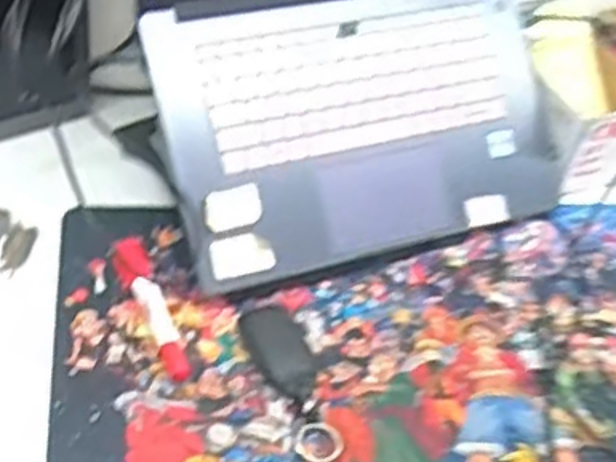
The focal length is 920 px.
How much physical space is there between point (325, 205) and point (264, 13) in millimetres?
164

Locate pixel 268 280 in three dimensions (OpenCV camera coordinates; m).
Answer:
(-0.033, 0.041, 0.755)

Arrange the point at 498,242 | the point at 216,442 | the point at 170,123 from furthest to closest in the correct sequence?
the point at 498,242
the point at 170,123
the point at 216,442

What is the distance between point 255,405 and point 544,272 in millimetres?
297

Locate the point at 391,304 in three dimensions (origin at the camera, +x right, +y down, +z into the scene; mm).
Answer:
(69, 61, 771)

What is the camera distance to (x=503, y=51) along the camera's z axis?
0.848 meters

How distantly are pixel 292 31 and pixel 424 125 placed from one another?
14.5cm

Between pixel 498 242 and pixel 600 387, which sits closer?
pixel 600 387

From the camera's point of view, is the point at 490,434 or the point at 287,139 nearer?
the point at 490,434

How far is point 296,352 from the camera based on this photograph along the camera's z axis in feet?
2.366

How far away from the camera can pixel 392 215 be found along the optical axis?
2.647ft

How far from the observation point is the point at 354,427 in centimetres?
67.8

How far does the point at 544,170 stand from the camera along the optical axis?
85.8 centimetres

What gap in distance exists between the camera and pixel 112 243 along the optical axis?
74.4 cm

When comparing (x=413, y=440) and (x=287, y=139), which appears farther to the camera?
(x=287, y=139)

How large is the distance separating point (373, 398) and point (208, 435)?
0.130 metres

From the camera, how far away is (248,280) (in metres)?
0.746

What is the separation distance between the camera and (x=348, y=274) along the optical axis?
79.2cm

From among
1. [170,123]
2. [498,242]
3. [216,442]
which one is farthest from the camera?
[498,242]

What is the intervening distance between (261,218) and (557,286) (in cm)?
26.9

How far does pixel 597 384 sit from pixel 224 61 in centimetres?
39.3

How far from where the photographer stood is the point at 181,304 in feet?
2.422

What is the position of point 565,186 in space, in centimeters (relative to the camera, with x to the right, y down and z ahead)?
(24.0, -4.1, 88.0)
